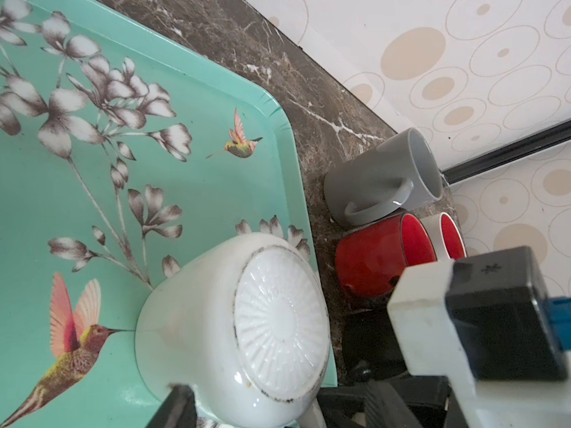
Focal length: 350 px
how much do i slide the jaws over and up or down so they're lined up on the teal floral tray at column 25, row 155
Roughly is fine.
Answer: 14 centimeters left, 3 centimeters up
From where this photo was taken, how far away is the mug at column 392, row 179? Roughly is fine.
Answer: around 36 centimeters
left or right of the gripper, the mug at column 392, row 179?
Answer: right
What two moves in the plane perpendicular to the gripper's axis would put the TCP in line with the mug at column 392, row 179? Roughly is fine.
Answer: 12 centimeters right, 5 centimeters down
